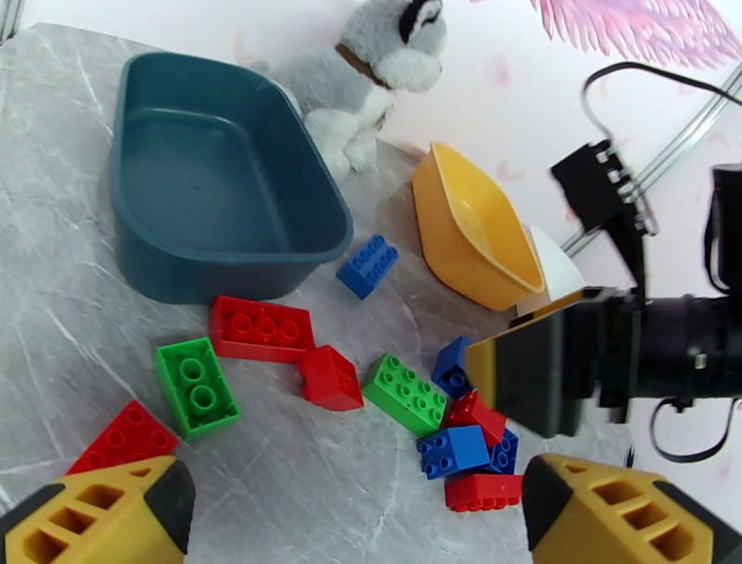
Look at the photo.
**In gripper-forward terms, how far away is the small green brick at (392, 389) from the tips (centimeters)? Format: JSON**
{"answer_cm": 14.6}

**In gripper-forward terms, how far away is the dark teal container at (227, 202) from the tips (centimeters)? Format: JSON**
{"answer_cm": 24.2}

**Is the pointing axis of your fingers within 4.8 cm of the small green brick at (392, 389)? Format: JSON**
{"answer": false}

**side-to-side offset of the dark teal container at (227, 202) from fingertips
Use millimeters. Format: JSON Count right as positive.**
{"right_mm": -109}

